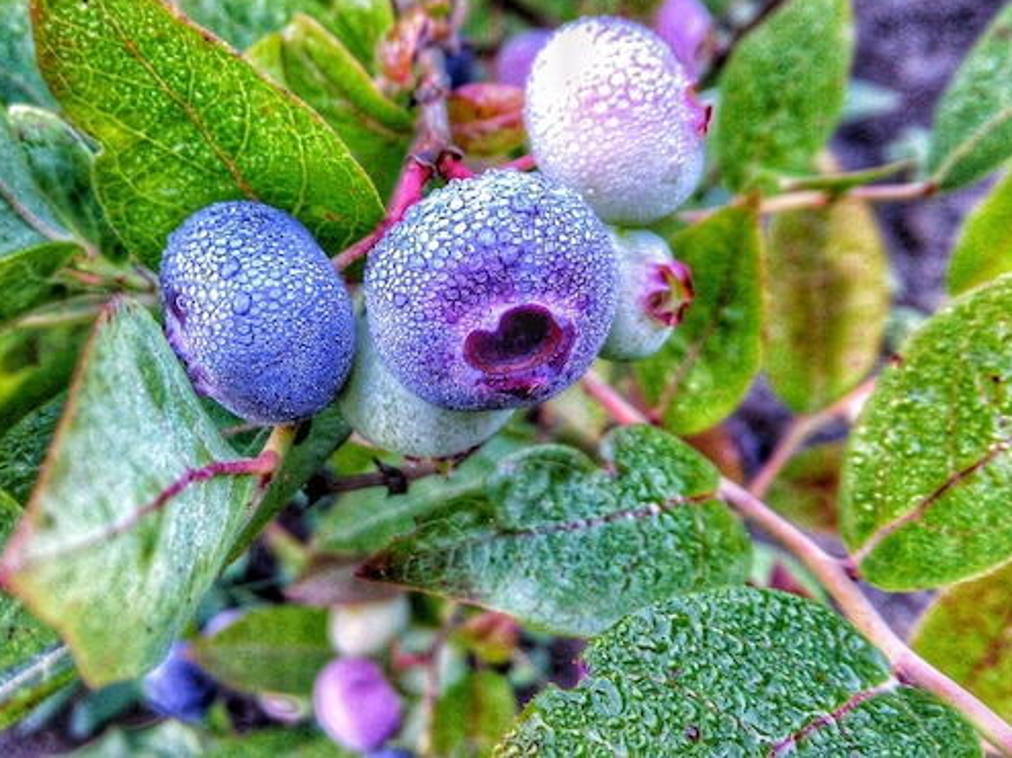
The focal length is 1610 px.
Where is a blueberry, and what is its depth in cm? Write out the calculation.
Location: (492, 291)
Opposite edges: (380, 353), (605, 230)
Size in pixels = sqrt((605 - 380)^2 + (353 - 230)^2) = 256 px
True size ≈ 1.5 cm
Distance from the camera = focal length * true size / size in pixels = 1610 * 1.5 / 256 = 9.4 cm
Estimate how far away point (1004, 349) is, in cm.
11.3
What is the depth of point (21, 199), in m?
0.113
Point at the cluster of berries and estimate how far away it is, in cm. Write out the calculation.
Location: (464, 267)
Opposite edges: (205, 394), (701, 148)
Size in pixels = sqrt((701 - 205)^2 + (394 - 148)^2) = 554 px
True size ≈ 3.3 cm
Distance from the camera = focal length * true size / size in pixels = 1610 * 3.3 / 554 = 9.6 cm
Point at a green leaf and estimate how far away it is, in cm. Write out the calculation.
Location: (128, 504)
Opposite edges: (99, 685), (152, 320)
Size in pixels = sqrt((152 - 99)^2 + (685 - 320)^2) = 369 px
True size ≈ 1.9 cm
Distance from the camera = focal length * true size / size in pixels = 1610 * 1.9 / 369 = 8.3 cm
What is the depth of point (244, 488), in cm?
9.8
